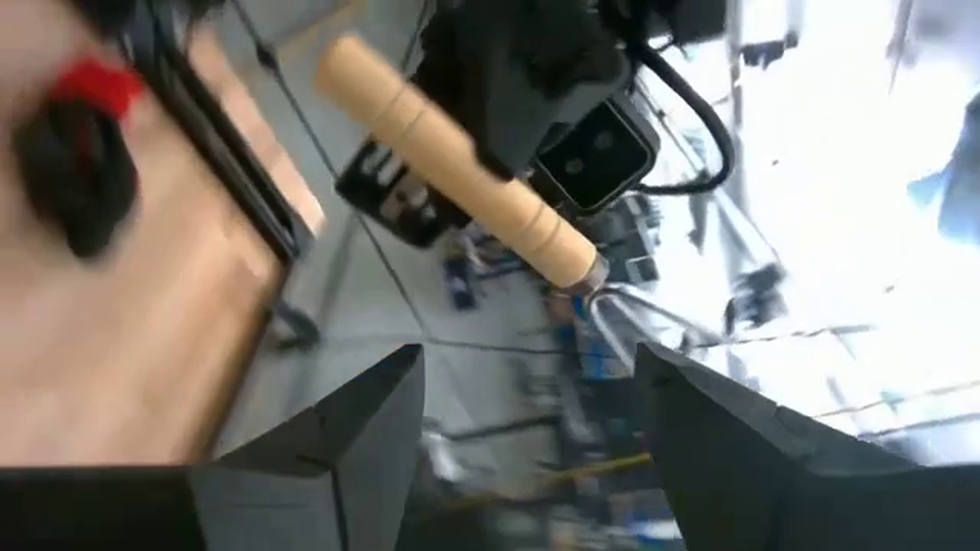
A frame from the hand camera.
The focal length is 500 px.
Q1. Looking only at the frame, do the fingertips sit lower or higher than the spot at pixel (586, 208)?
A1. Lower

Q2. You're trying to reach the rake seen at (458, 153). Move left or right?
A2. Left

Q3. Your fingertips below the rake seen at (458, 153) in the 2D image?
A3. Yes

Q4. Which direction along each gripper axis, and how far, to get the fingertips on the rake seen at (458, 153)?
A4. 18 mm to the left; 40 mm up; 41 mm forward

